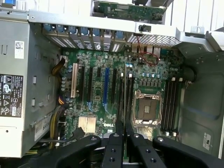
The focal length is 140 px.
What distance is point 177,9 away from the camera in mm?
389

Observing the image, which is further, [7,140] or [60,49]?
[60,49]

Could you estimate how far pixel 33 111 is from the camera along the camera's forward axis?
239mm

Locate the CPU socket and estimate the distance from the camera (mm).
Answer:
(147, 108), 377 mm

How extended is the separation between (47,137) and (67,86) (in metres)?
0.130

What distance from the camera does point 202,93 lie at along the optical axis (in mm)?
305

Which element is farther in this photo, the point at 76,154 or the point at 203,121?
the point at 203,121

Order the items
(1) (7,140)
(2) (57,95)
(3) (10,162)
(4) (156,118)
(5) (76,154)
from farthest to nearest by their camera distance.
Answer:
1. (4) (156,118)
2. (2) (57,95)
3. (3) (10,162)
4. (1) (7,140)
5. (5) (76,154)

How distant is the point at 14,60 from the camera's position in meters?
0.205

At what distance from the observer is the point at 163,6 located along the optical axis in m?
0.309

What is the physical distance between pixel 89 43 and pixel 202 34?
0.214 m

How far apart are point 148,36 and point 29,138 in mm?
286

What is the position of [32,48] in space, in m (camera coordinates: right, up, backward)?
(-0.127, 0.060, -0.219)

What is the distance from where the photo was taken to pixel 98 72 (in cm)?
35.5

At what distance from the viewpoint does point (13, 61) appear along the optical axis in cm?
20.5

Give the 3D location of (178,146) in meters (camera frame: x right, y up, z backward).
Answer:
(0.044, -0.041, -0.091)

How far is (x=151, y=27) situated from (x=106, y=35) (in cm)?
7.8

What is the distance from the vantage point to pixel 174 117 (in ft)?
1.254
